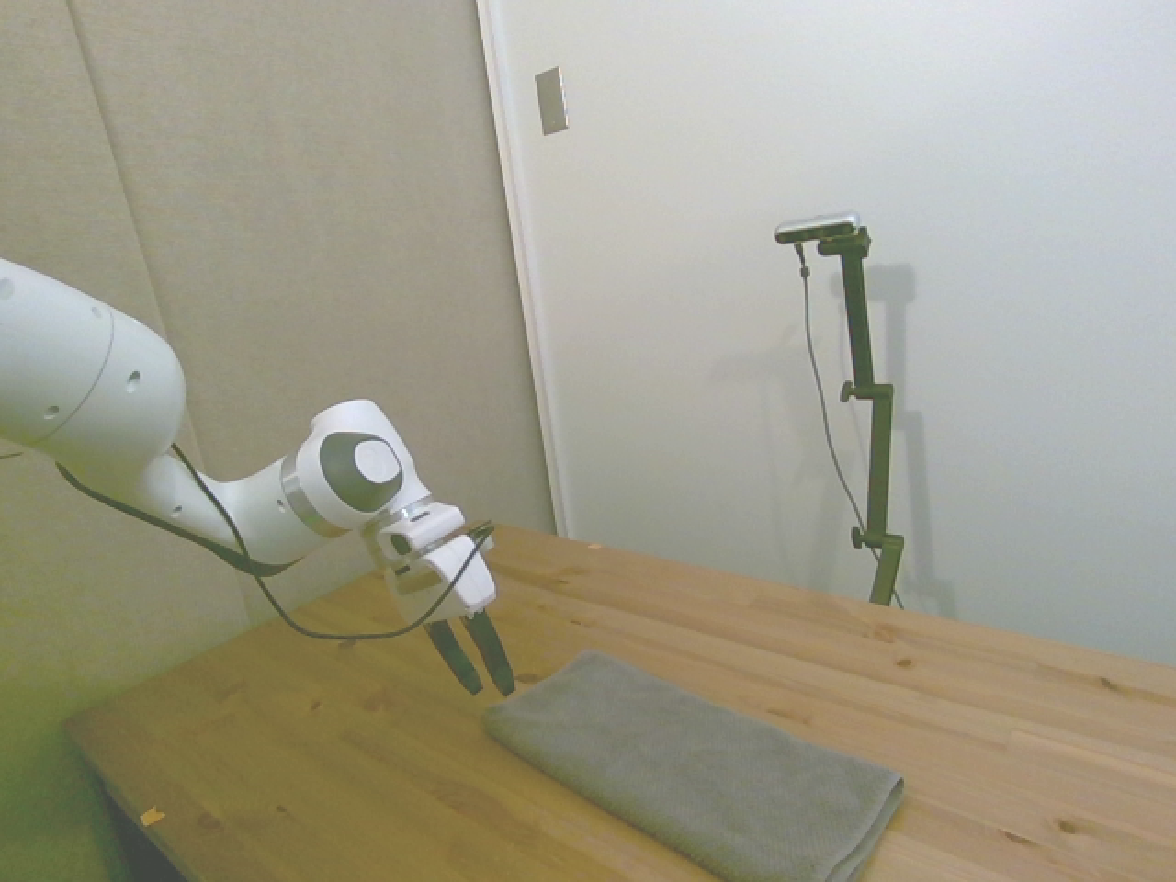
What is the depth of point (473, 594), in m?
0.715
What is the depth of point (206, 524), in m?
0.658
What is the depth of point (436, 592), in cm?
76.0
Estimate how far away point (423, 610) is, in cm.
80.7
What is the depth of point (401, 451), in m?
0.783
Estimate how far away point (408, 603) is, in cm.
83.3
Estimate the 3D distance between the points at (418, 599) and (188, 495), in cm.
26.6
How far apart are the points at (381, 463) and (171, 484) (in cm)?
17.8
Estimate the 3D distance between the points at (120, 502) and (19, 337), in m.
0.194
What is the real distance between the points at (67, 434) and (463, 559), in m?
0.351
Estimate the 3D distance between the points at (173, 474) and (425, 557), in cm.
23.4
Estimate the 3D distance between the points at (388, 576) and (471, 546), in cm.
16.7
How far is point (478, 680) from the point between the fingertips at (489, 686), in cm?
4.0
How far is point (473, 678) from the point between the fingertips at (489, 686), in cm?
4.0
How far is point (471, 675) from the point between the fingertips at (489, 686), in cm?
4.2
